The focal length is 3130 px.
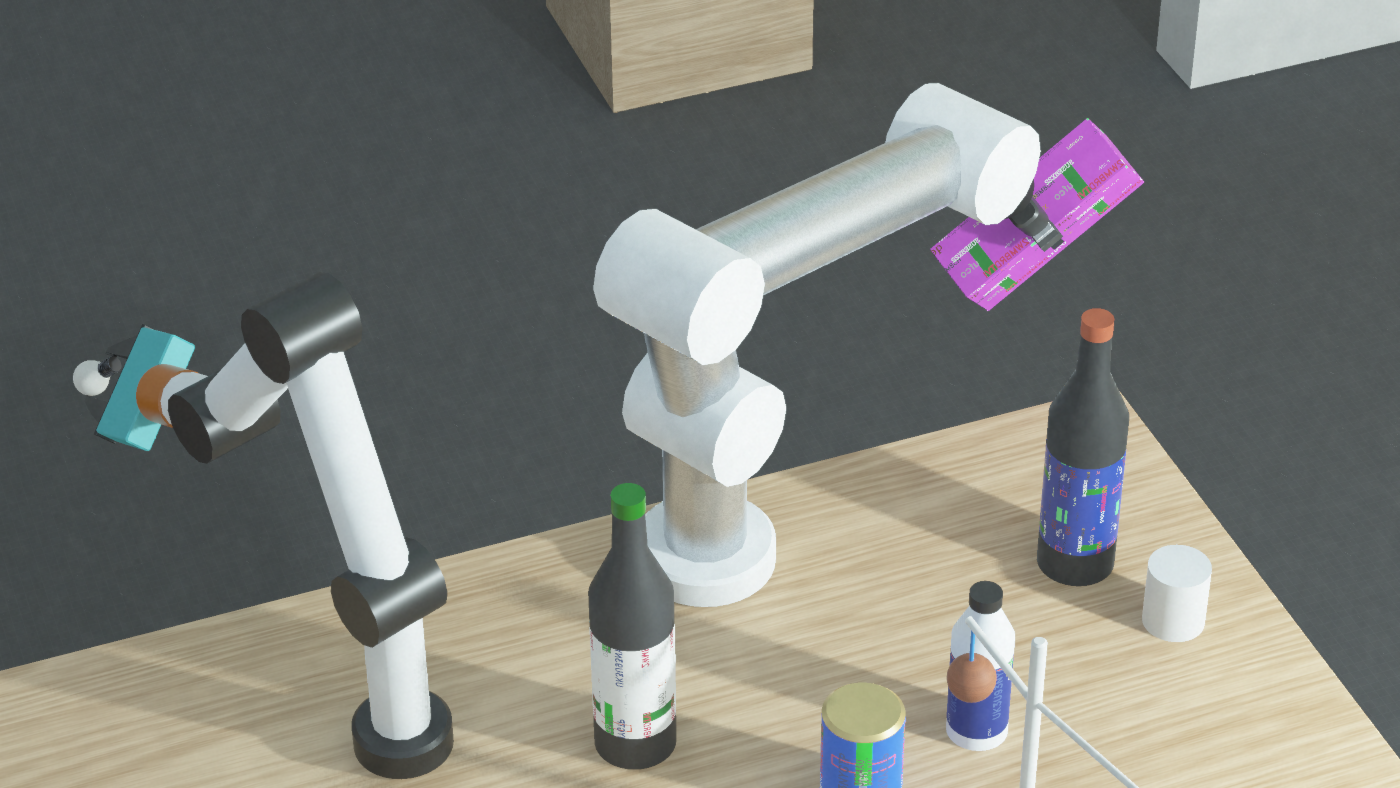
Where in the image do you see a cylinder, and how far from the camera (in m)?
[1176, 593], 2.943 m

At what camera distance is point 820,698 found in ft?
9.61

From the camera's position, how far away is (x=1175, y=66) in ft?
16.49

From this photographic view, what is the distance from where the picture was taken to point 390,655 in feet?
9.10

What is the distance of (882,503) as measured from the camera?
10.298 feet

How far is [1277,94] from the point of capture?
498.5 cm

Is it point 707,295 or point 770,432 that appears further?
point 770,432

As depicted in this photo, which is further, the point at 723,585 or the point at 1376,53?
the point at 1376,53

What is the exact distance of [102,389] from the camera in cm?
305.6

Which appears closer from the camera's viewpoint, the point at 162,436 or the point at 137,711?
the point at 137,711

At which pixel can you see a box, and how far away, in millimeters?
(1068, 203), 3248 millimeters

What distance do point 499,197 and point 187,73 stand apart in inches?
24.60

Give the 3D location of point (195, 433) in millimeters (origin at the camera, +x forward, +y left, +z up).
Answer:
(2839, 457, -36)

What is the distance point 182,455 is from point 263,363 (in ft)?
5.59

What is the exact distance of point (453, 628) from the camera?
3.00 m

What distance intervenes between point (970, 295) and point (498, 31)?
202.9 centimetres

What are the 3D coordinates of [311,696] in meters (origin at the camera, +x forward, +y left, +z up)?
(2.935, 0.364, -0.283)

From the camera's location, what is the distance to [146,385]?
292.4 centimetres

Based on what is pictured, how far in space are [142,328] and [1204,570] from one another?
103.6 cm
